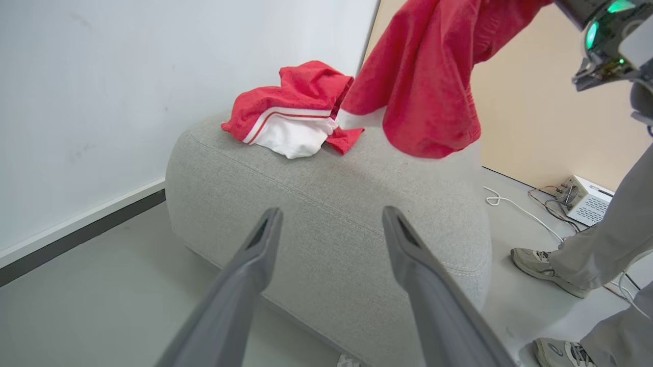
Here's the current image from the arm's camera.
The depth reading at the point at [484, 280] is 13 in.
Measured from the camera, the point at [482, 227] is 15 in away.
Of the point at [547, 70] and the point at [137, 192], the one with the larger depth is the point at [547, 70].
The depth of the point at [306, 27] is 35 in.
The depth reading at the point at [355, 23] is 48 in.
